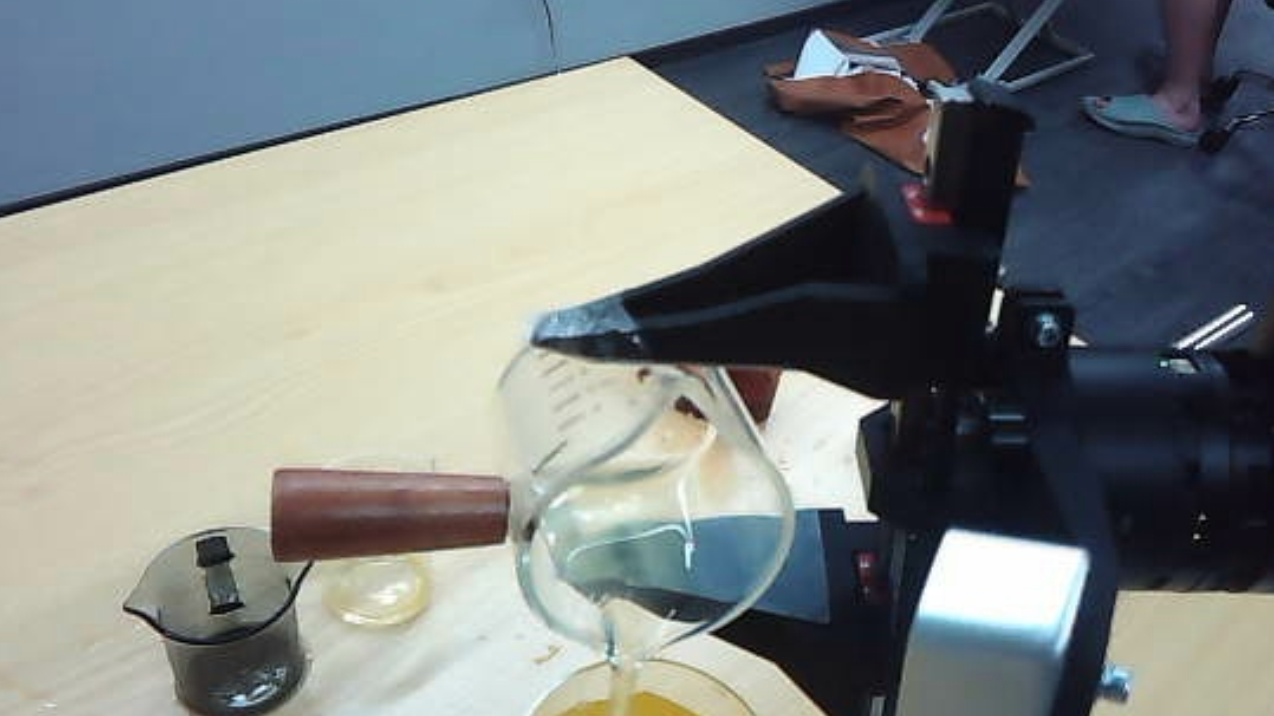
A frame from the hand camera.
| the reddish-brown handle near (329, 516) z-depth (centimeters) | 21.2 |
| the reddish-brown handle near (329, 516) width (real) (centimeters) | 1.6 |
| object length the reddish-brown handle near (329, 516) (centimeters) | 4.5 |
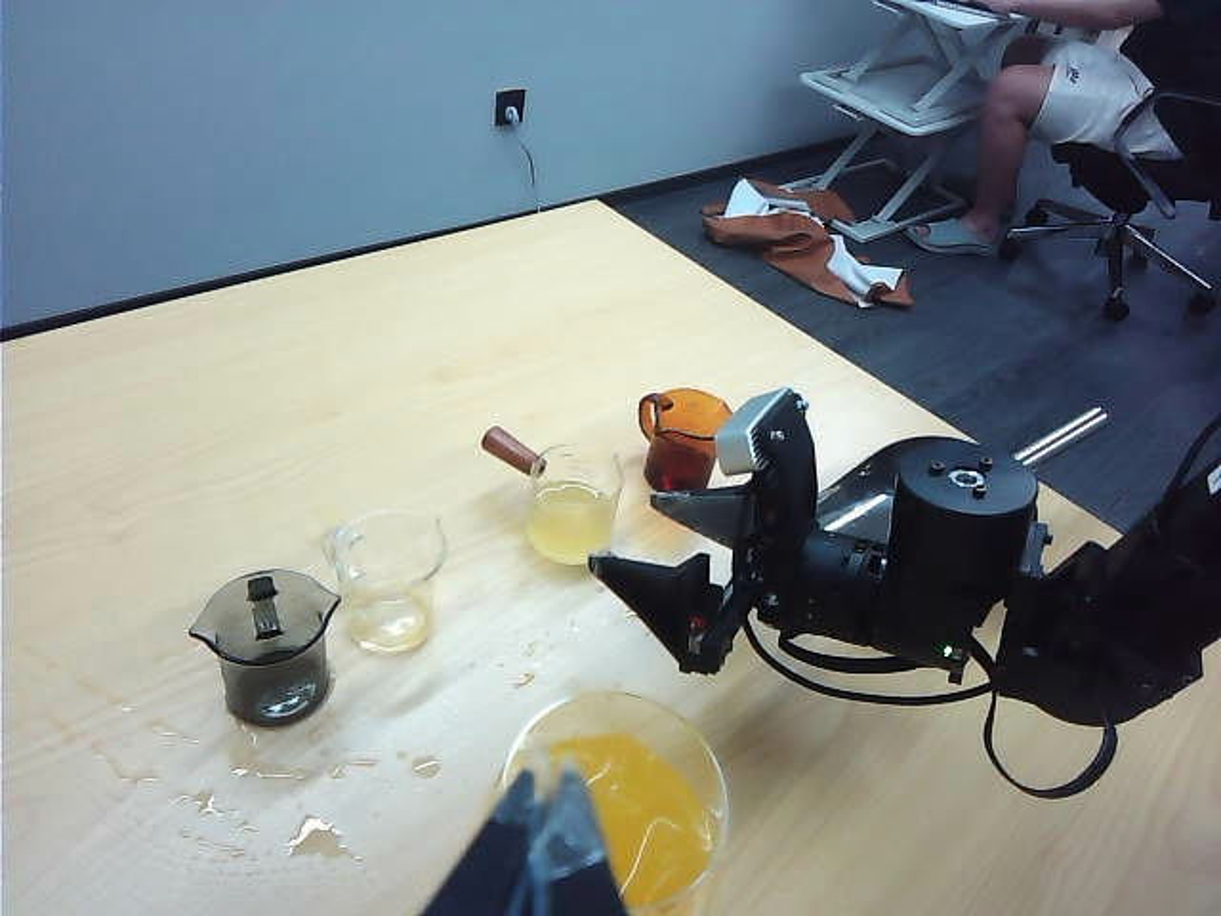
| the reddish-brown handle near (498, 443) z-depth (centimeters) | 58.4 |
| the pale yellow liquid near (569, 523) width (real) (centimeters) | 5.6 |
